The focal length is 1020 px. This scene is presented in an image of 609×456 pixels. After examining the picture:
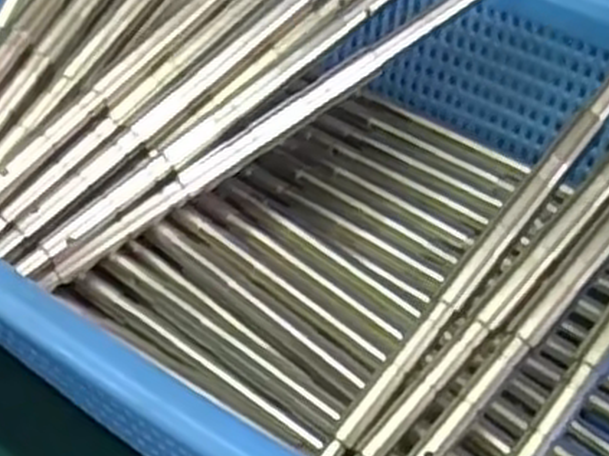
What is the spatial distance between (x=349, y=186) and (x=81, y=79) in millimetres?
99

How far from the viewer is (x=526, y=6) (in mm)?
340

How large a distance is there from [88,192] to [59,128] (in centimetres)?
2.3

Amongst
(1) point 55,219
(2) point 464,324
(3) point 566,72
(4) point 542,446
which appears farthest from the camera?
(3) point 566,72

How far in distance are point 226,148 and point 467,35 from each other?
104mm

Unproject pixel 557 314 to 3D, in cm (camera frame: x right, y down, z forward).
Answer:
(6.4, 2.2, 26.0)

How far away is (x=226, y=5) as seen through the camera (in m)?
0.339

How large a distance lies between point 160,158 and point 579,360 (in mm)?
139

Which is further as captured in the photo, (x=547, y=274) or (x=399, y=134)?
(x=399, y=134)

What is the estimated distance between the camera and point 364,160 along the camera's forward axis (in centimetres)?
37.0

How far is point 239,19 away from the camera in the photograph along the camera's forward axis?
1.105ft

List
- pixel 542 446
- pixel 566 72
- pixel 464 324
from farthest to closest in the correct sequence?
1. pixel 566 72
2. pixel 464 324
3. pixel 542 446

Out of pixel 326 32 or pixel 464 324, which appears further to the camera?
pixel 326 32

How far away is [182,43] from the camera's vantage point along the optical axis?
33.3cm

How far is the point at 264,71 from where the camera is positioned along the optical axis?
0.326 meters

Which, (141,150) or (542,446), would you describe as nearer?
(542,446)

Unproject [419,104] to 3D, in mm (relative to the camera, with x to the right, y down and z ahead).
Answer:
(44, -47, 389)

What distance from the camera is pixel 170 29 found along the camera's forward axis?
0.335 meters

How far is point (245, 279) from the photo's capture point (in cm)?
30.4

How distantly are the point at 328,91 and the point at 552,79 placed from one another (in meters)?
0.082

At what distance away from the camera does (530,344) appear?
0.846 ft

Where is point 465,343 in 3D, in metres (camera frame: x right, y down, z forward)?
(0.041, 0.029, 0.262)

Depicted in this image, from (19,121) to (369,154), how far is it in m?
0.125
